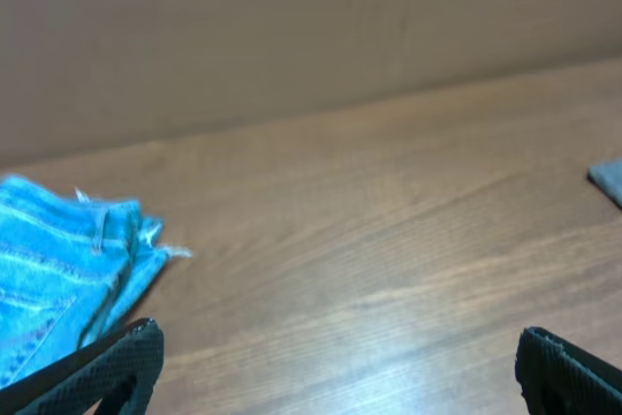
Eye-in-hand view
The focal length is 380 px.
The image puts the waistband at x=101, y=220 at a depth of 39.6 cm.
The approach depth from the fingertips to the light blue cloth at x=68, y=259 is about 25.5 cm.
The left/right gap between the gripper fingers and the light blue cloth at x=68, y=259 measures 28.9 cm left.
The horizontal offset in the image from the tool tip to the waistband at x=101, y=220 is 25.6 cm left.
